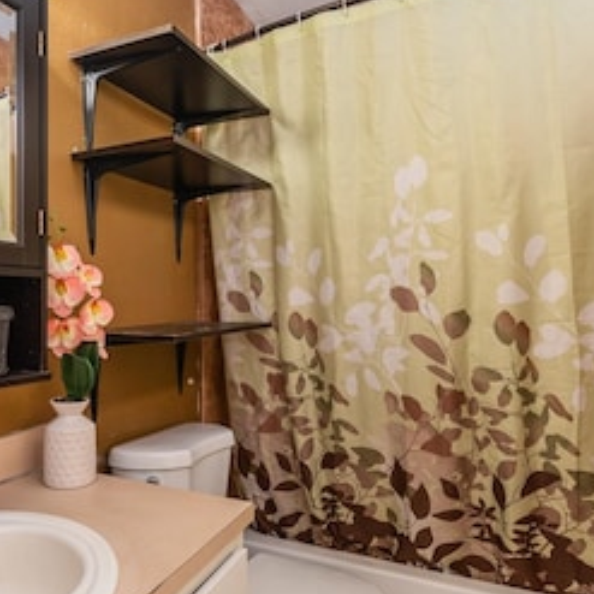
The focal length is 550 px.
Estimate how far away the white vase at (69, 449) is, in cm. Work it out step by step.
Edge pixels: (68, 399), (68, 489)
Real span ≈ 19.2 cm
Span in pixels = 489 − 399 = 90 px
Depth = focal length × real span ÷ span in pixels = 550 × 19.2 ÷ 90 = 117.3 cm
